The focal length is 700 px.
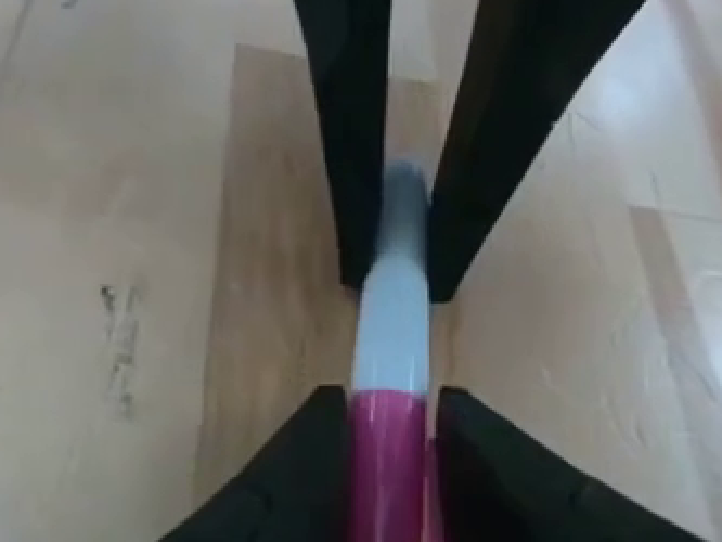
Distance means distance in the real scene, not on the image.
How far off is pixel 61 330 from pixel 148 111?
49mm

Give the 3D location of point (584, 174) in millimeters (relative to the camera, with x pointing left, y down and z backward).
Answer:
(-50, -22, -162)

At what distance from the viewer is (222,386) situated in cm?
10.9

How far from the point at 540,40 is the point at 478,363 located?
0.06 metres

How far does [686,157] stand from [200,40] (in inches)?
4.67

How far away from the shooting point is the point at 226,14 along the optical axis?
0.16 m

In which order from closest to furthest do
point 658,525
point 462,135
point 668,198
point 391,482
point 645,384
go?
point 658,525, point 391,482, point 462,135, point 645,384, point 668,198

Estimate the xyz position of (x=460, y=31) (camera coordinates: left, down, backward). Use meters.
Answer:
(-0.024, -0.059, -0.177)

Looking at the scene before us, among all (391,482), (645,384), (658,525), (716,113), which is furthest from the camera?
(716,113)

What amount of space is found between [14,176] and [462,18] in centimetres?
11.5

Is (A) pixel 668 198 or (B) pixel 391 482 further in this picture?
(A) pixel 668 198

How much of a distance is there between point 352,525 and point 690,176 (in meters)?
0.13

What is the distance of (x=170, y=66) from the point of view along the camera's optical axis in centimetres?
14.2

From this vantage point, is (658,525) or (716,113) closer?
(658,525)

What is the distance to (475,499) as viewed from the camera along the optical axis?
0.08 meters

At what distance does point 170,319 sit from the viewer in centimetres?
11.3

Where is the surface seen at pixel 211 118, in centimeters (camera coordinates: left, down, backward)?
(3.0, -3.0, -13.9)

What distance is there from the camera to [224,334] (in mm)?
114

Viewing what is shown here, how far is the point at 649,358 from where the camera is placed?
138 millimetres

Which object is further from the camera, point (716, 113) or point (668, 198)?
point (716, 113)

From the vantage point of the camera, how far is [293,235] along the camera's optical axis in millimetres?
129

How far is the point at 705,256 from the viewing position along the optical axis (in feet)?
0.52

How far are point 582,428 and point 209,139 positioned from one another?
8.7cm
